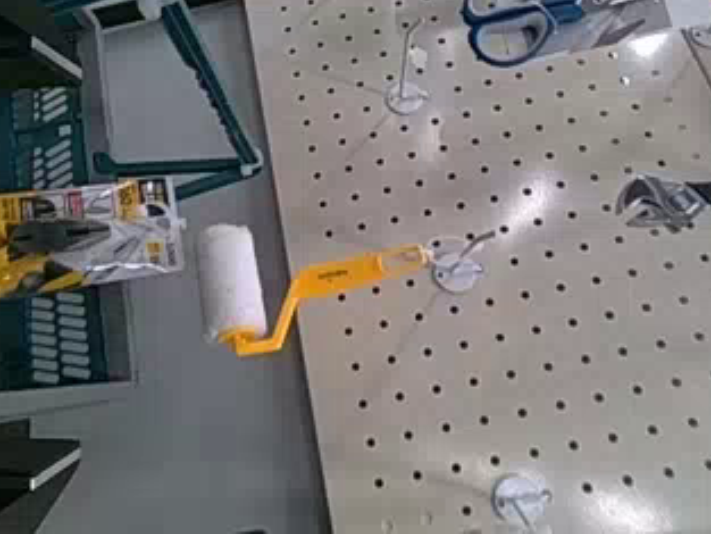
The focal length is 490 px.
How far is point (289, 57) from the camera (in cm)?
49.4
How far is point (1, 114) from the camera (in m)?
0.381
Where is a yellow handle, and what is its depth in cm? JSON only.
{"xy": [325, 278], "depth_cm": 34.5}
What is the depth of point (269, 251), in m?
0.463
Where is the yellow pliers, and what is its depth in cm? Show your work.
Location: (19, 271)
Opposite edges: (1, 296), (5, 221)
Size in pixels = √((5 - 1)² + (296 - 221)²) = 75 px
Physical size ≈ 4.9 cm
Depth = focal length · physical size / size in pixels = 490 · 4.9 / 75 = 32.0 cm
